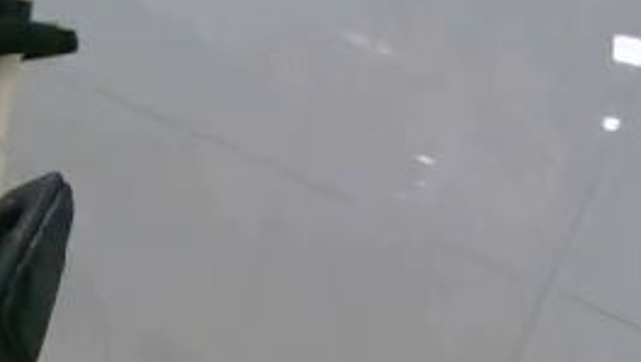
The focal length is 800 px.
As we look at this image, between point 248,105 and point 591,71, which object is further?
point 248,105

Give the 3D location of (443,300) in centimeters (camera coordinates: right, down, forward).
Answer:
(13.1, 12.8, 83.8)

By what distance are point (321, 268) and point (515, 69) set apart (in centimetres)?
30.8

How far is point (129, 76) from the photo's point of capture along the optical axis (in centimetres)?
107.7

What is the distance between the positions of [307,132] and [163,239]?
0.242 m

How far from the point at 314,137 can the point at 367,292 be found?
195 mm

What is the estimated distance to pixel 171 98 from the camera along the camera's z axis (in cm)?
104.2

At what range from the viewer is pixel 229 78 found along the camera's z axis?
39.47 inches

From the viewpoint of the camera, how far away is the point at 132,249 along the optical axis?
104.1 centimetres

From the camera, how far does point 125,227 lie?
1052 millimetres

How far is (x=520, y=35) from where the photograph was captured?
0.835m

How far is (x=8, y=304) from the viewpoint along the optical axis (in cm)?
9.4

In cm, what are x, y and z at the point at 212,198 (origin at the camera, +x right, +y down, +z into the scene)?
(-13.5, 2.3, 99.3)

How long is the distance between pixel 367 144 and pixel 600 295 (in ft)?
0.988

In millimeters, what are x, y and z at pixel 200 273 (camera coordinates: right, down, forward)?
(-150, 117, 987)

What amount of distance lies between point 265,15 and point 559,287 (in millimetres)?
482

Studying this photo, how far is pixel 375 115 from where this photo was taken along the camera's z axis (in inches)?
35.52

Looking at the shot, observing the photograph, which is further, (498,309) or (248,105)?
(248,105)

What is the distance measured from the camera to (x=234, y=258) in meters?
0.967

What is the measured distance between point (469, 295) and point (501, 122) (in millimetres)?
185
